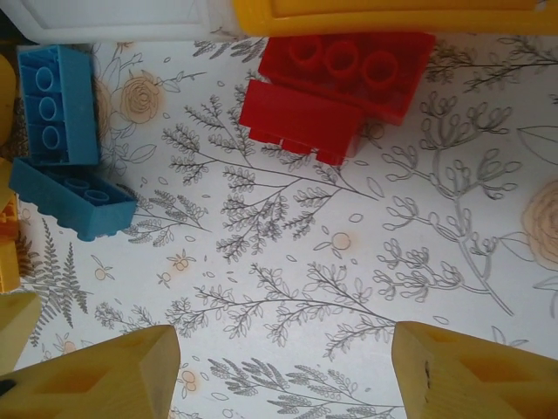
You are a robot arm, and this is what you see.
Prompt: The red lego at pixel (370, 72) stays put; if you carried the orange-yellow container at pixel (262, 17) there, would you move it right or left across the image?
Response: right

Prompt: Using the blue plastic brick at pixel (55, 73) as the anchor, say whether the orange-yellow container at pixel (262, 17) is right or left of it in the image.
Response: right

Prompt: In the camera frame, which vertical direction should the end effector take to reach the red lego at pixel (370, 72): down or up?
Response: up

Prompt: robot gripper, avoid the orange-yellow container at pixel (262, 17): which vertical image direction?
Response: down

